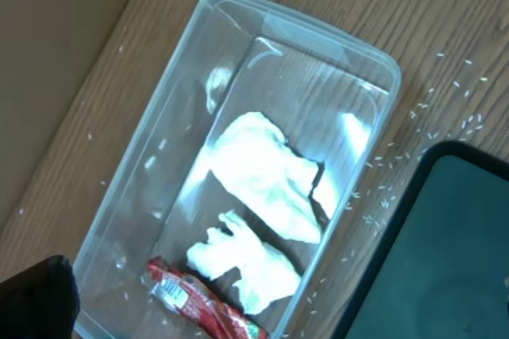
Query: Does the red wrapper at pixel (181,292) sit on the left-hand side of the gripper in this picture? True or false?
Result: true
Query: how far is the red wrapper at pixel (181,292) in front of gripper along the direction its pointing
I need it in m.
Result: 0.256
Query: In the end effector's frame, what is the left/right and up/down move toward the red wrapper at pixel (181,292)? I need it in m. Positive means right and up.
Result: [-0.108, -0.267]
